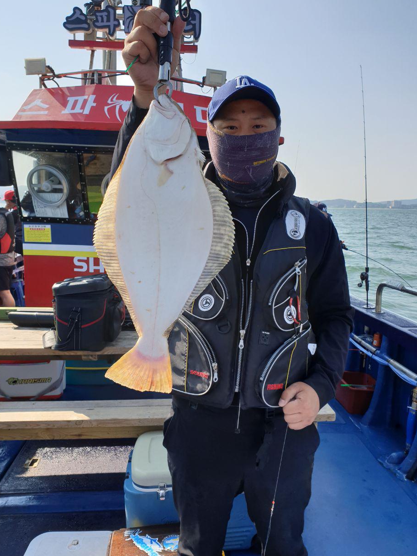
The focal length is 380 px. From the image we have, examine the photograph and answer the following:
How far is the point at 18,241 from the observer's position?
28.1 feet

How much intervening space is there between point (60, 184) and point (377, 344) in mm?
4264

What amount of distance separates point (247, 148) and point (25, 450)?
3.80 m

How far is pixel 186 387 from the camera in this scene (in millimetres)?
1630

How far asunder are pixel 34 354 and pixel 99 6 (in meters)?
4.81

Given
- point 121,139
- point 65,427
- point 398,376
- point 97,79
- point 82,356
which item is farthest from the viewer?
point 97,79

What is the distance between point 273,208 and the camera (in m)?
1.72

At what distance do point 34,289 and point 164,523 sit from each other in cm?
356

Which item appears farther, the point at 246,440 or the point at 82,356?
the point at 82,356

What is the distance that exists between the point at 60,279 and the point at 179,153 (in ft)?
13.5

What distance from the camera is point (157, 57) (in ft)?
4.46

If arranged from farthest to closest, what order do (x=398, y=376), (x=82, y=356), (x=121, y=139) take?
(x=398, y=376)
(x=82, y=356)
(x=121, y=139)

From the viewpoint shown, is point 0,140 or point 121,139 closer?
point 121,139

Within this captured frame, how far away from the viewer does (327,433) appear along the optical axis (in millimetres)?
3916

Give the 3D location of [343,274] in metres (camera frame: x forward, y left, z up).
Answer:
(1.74, -0.63, 0.02)

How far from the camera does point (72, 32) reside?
17.5 feet

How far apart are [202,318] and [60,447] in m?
3.17

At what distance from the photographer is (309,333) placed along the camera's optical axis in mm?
1720

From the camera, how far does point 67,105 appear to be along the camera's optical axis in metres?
4.69

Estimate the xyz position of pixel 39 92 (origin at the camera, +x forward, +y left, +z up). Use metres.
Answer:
(4.91, 2.20, 2.41)

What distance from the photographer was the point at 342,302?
1.74 m

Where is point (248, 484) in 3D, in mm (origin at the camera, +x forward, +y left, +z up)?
(1630, -173, -885)

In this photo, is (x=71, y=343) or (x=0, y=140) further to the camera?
(x=0, y=140)
